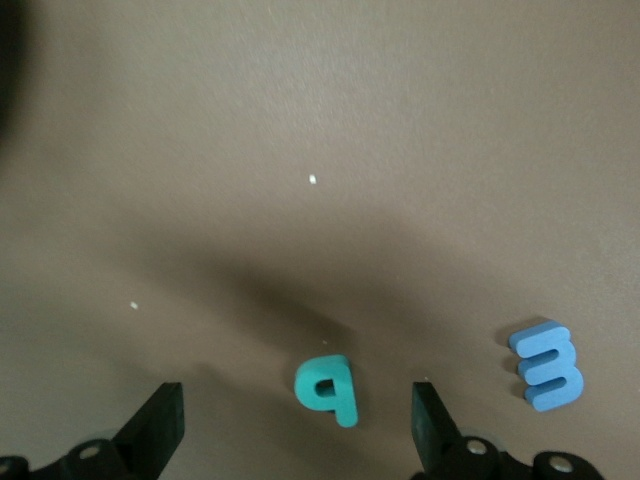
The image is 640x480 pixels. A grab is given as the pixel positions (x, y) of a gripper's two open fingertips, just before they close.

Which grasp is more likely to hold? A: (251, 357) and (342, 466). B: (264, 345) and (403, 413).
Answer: B

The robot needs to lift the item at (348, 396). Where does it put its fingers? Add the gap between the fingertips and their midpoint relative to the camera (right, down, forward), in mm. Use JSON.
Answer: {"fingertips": [[277, 400], [378, 381]], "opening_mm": 46, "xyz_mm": [2, 66, 174]}

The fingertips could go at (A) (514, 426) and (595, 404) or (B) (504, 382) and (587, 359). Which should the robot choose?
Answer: B

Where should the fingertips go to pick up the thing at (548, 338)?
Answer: [[493, 382], [594, 346]]

